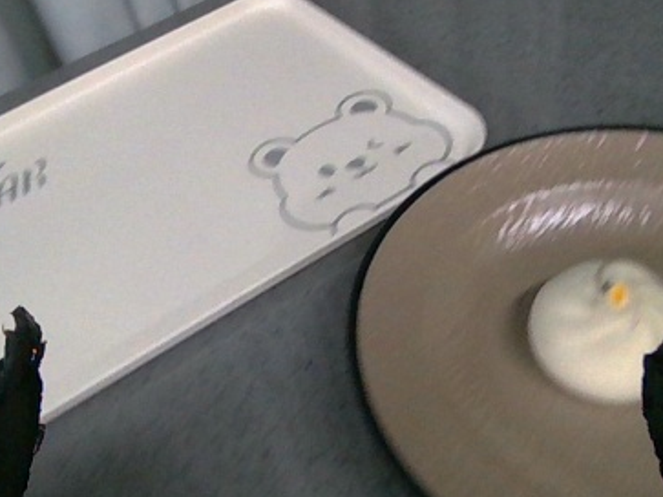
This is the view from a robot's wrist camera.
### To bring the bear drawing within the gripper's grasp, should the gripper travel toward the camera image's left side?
No.

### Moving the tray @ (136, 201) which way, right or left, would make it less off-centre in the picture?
Right.

